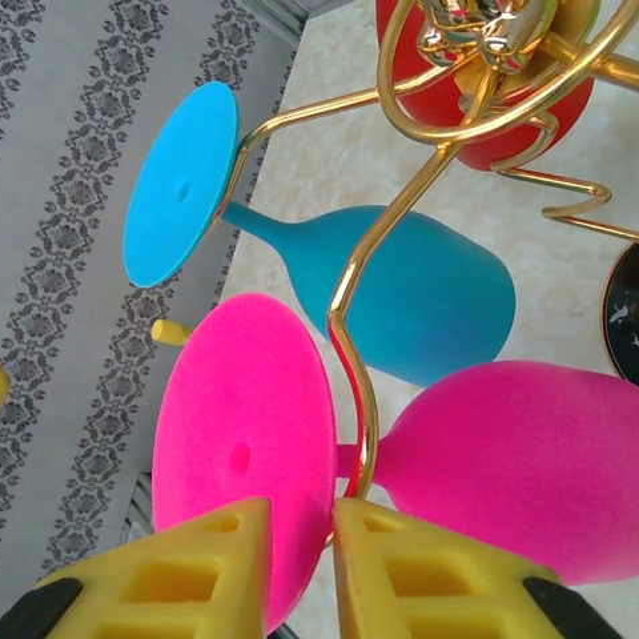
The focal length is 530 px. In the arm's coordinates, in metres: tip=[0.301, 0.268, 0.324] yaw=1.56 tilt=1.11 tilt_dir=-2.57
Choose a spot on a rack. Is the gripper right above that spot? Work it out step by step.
Rack: at (473, 41)
Going straight down, the gripper lands at: (307, 523)
Gap right in the picture ~ 0.039 m
Gap up in the picture ~ 0.098 m
Picture right, in the arm's axes = (cos(yaw), sin(yaw)) = (cos(1.56), sin(1.56)) = (0.011, 1.000)
Picture up, in the arm's axes = (-sin(yaw), cos(yaw)) = (-1.000, 0.011)
Move = gap right * picture right + gap up * picture up = 0.039 * (0.011, 1.000) + 0.098 * (-1.000, 0.011) = (-0.098, 0.040) m
Target = tip + move = (0.301, 0.268) + (-0.098, 0.040) = (0.203, 0.308) m
Length of the move = sqrt((-0.098)**2 + 0.040**2) = 0.106 m
Lined up (within 0.02 m)? 0.106 >= 0.02, so no
